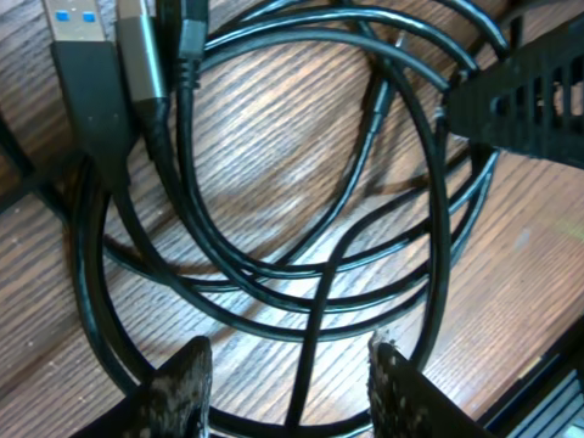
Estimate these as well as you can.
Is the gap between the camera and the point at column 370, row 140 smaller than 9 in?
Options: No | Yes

Yes

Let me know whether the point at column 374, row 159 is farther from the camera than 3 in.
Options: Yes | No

Yes

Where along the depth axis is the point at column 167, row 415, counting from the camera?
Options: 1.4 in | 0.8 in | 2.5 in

2.5 in

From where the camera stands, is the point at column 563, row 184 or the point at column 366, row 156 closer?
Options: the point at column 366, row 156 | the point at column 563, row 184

the point at column 366, row 156

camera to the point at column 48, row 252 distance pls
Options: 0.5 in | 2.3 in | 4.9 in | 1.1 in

4.9 in

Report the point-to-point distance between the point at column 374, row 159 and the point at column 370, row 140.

0.4 in.

